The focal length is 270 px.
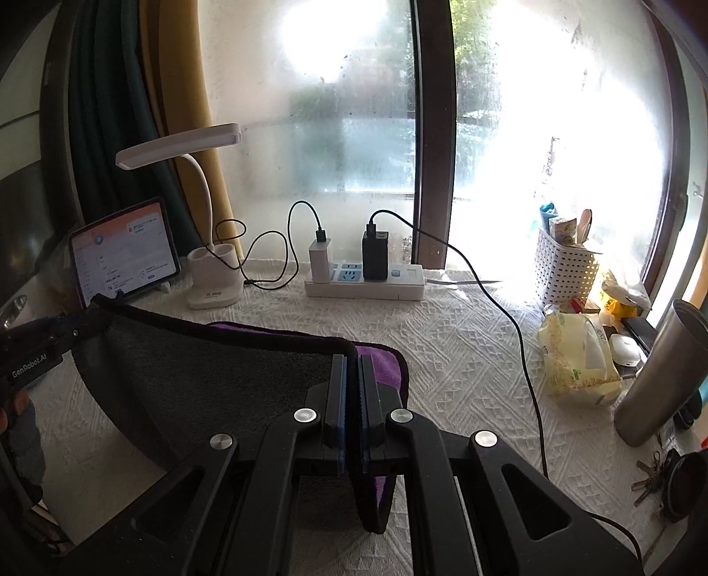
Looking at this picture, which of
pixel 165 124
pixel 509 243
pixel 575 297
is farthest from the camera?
pixel 509 243

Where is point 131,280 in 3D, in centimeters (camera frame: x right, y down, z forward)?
(-43.8, -2.0, 41.5)

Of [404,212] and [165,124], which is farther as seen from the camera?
[404,212]

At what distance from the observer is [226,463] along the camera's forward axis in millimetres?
55

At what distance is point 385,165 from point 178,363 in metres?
0.522

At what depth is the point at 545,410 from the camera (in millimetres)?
219

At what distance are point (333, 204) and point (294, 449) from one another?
579mm

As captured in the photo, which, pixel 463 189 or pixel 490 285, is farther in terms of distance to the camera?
pixel 463 189

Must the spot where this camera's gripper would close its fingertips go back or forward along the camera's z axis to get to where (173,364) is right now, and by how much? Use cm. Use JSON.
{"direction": "forward", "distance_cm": 2.7}

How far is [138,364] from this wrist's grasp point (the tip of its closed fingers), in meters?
0.160

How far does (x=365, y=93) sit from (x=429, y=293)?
1.355 feet

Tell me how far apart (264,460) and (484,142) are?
0.581 meters

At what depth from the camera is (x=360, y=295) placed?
422mm

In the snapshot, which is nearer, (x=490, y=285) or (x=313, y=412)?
(x=313, y=412)

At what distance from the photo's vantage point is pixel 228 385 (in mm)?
151

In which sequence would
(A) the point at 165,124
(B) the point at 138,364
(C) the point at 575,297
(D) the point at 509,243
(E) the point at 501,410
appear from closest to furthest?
(B) the point at 138,364, (E) the point at 501,410, (C) the point at 575,297, (A) the point at 165,124, (D) the point at 509,243

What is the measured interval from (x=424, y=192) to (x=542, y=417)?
436mm

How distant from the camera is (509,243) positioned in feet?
1.776

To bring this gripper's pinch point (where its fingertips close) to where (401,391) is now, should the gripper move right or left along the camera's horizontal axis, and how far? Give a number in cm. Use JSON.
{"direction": "right", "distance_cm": 5.2}

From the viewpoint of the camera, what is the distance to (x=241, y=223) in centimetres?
60.7

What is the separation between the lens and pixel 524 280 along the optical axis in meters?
0.439

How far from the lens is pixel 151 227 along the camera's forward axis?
0.438 meters

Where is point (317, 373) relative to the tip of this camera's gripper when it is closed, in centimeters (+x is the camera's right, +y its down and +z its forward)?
(-1.9, 1.0, 1.8)

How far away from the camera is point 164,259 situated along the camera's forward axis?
1.497 feet

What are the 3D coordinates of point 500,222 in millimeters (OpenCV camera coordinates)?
(326, -149, 520)

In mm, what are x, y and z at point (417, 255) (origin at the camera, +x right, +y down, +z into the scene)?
(142, -76, 573)

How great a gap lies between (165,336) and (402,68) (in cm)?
58.4
